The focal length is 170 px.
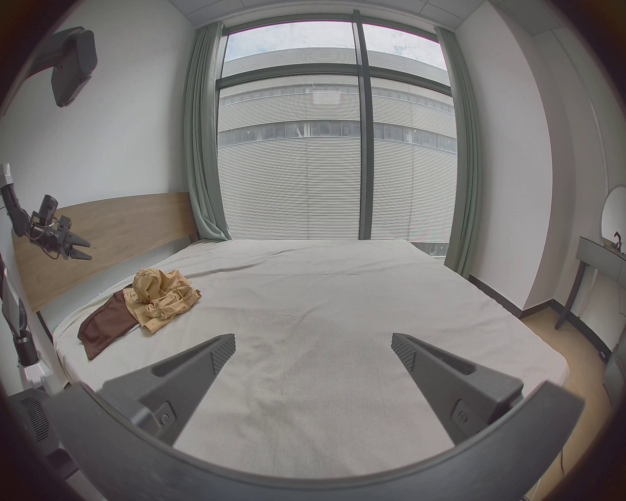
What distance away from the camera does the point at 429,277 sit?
2.376ft

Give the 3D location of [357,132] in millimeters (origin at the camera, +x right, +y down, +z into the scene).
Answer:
(403, -1068, 1309)

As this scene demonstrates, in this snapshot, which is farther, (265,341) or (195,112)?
(195,112)

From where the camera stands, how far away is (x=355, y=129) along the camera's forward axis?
1.299m

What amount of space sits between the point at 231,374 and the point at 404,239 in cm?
155.4

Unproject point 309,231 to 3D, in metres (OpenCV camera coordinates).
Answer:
(-0.032, -0.175, 1.549)

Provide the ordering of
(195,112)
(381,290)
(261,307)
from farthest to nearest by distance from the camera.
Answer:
(195,112)
(381,290)
(261,307)

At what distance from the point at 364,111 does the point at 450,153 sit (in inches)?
36.65

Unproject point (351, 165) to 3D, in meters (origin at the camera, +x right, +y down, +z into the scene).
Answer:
(0.344, -0.760, 1.397)

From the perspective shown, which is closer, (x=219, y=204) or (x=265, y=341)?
(x=265, y=341)

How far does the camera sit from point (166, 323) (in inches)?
17.01

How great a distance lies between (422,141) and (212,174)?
1.905 metres

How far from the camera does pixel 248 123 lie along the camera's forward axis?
1255 mm

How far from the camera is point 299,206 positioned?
4.870ft

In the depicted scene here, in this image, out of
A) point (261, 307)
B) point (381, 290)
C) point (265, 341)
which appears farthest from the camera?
point (381, 290)

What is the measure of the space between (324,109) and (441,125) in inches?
45.01

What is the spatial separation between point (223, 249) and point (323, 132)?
129.7 cm

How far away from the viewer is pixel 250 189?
4.665 ft

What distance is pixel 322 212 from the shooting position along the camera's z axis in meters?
1.505

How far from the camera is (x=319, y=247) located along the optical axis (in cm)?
122.8

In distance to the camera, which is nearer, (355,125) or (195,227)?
(355,125)

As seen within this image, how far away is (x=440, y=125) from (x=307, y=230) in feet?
5.517

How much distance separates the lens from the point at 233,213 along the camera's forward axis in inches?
57.92
